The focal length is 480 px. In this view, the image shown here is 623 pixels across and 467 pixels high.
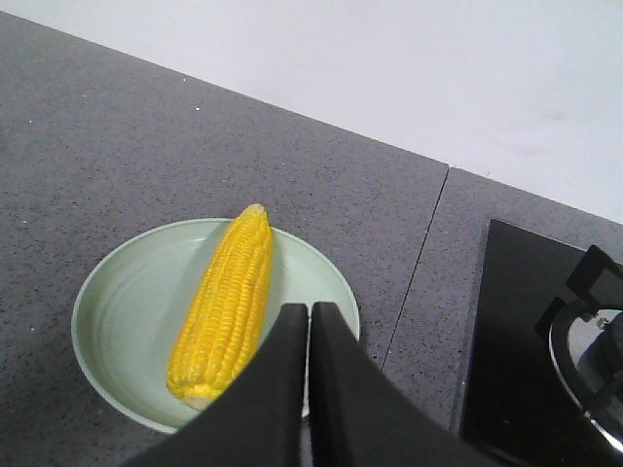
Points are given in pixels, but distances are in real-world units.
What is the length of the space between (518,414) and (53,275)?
0.356 metres

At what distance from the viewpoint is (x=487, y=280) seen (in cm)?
45.7

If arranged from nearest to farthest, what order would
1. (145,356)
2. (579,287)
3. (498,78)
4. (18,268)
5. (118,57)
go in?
(145,356) < (18,268) < (579,287) < (498,78) < (118,57)

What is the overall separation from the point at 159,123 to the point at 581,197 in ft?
1.717

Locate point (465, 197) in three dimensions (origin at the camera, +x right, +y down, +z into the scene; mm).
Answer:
(178, -26, 578)

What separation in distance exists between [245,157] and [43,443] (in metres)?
0.354

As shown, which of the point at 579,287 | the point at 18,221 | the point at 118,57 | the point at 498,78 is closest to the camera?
the point at 18,221

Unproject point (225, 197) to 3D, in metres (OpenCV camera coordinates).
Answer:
(-0.092, -0.021, 0.487)

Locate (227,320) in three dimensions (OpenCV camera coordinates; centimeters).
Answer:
(-5.5, 6.4, 30.1)

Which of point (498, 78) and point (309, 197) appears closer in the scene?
point (309, 197)

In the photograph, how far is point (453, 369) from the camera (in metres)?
0.371

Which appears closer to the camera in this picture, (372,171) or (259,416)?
(259,416)

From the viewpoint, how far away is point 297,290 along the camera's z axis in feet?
1.283

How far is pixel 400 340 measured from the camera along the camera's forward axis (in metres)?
0.384

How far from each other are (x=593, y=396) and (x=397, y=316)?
150mm

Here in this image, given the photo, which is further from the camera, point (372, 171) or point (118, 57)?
point (118, 57)

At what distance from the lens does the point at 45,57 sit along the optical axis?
657mm

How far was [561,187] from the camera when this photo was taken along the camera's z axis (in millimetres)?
605

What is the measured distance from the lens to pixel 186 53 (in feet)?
2.268

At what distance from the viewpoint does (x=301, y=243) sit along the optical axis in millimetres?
412

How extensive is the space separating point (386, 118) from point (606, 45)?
0.250 meters

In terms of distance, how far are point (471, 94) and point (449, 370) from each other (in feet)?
1.151

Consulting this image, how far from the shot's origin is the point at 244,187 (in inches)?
20.02
